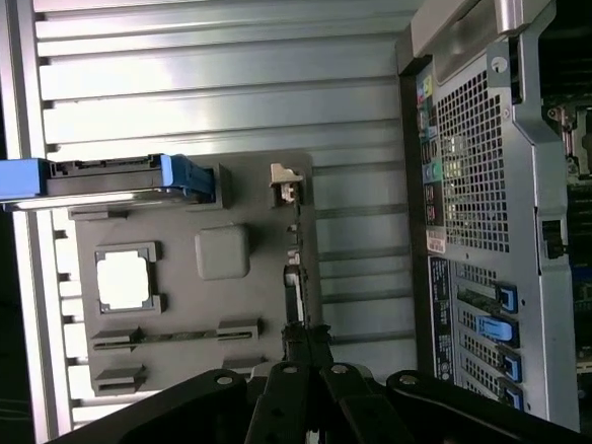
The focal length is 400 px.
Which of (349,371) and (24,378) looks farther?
(24,378)

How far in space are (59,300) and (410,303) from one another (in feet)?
1.073

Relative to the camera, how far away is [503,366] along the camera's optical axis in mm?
245

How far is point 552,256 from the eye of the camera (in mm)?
207

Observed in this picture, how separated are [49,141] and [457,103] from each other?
35.1 cm

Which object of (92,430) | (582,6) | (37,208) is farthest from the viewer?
(582,6)

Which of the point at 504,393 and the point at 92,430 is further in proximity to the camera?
the point at 504,393

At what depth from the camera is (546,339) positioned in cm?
20.8

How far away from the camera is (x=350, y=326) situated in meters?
0.374

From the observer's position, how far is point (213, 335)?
0.346m

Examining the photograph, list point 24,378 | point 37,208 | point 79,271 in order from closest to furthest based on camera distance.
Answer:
point 37,208 < point 79,271 < point 24,378

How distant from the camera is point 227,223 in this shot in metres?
0.361

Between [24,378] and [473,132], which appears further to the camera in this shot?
[24,378]

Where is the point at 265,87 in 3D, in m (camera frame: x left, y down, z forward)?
(0.028, -0.123, 0.365)

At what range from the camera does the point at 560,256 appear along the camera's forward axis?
20.8 centimetres

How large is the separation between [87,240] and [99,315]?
0.068 metres

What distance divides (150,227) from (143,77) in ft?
0.453

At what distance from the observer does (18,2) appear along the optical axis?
357 millimetres

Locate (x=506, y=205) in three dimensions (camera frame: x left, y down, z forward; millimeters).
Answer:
(-124, -10, 238)

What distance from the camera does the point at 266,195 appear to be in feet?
1.190

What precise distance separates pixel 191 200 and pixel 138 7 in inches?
8.10

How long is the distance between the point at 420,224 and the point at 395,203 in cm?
3.0

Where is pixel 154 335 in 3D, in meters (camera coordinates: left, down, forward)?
(0.128, 0.102, 0.355)
